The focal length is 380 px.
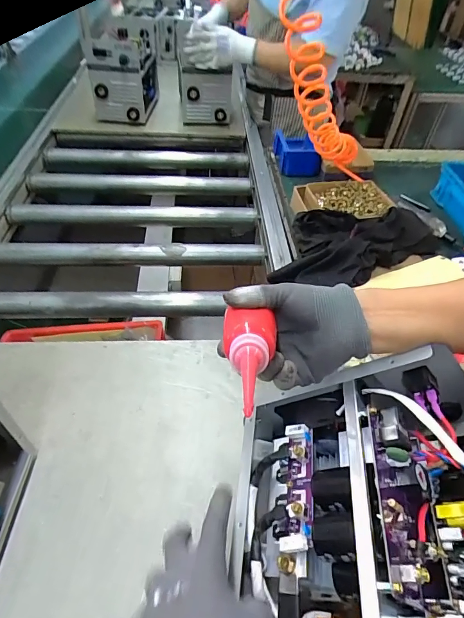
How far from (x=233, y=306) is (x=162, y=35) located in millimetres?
1812

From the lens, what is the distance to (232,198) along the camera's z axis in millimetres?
1080

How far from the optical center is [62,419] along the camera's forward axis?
0.532 metres

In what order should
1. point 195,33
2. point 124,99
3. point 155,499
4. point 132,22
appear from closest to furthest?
1. point 155,499
2. point 195,33
3. point 124,99
4. point 132,22

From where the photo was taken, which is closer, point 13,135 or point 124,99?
point 124,99

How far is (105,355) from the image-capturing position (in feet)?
2.004

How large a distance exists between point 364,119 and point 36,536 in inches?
91.65

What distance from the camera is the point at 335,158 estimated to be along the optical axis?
93.1 centimetres

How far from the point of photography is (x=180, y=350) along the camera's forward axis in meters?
0.617

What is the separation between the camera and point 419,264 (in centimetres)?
75.9

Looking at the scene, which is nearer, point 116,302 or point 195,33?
point 116,302

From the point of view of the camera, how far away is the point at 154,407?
542mm

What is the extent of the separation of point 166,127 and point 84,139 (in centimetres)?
27.0

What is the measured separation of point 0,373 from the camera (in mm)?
565

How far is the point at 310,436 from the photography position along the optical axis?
372 mm

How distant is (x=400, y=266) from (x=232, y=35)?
0.798 meters

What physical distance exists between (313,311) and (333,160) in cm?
72.7

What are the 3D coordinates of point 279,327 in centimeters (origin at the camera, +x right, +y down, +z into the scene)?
(4.5, 1.8, 36.4)

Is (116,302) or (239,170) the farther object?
(239,170)

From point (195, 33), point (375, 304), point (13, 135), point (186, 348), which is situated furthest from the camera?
point (13, 135)

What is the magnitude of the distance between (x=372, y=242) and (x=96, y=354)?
55.4 centimetres

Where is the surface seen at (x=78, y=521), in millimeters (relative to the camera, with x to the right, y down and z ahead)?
(-175, 243, 433)

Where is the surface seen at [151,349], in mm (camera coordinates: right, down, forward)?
(-129, 66, 615)
